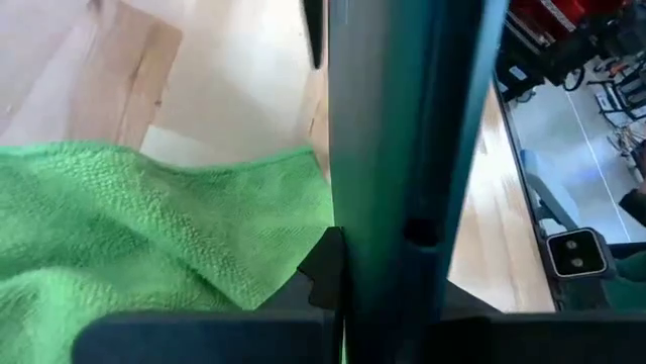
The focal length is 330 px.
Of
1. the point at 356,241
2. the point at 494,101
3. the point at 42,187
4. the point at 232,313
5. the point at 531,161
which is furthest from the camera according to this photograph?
the point at 531,161

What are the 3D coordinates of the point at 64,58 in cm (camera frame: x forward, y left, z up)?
(16.7, 13.5, 6.5)

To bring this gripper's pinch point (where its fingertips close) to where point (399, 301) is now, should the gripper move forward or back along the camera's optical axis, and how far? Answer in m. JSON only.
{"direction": "back", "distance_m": 0.052}

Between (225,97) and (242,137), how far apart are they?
0.099 ft

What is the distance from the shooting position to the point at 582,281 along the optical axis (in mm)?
338

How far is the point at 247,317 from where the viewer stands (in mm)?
35

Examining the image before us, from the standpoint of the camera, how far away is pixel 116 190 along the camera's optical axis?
0.128 m

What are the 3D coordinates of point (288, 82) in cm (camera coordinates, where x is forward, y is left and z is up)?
(25.7, 3.0, 8.0)

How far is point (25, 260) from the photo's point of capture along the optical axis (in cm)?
12.0

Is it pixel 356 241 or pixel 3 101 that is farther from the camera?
pixel 3 101

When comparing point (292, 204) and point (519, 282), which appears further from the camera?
point (519, 282)

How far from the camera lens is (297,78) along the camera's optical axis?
0.264 meters

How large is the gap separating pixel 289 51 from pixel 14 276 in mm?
228

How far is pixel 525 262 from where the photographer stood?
0.346m

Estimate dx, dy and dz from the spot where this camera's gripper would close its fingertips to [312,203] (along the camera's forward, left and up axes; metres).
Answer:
(0.103, 0.019, 0.007)

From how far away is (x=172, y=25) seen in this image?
8.46 inches

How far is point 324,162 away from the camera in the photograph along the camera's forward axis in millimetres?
243

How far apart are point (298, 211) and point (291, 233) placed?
0.016 meters

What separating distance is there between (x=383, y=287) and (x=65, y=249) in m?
0.129

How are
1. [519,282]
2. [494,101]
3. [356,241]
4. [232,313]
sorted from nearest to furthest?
[232,313] < [356,241] < [519,282] < [494,101]

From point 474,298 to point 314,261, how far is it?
0.036 metres

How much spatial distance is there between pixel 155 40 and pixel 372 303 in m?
0.213

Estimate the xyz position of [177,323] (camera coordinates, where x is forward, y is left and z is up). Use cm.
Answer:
(3.5, 1.6, -1.5)

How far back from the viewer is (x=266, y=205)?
0.196 metres

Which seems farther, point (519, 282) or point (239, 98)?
point (519, 282)

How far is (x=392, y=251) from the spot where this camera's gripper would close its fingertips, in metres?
0.054

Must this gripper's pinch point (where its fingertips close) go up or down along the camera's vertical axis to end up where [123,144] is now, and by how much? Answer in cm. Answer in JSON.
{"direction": "up", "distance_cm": 4.0}
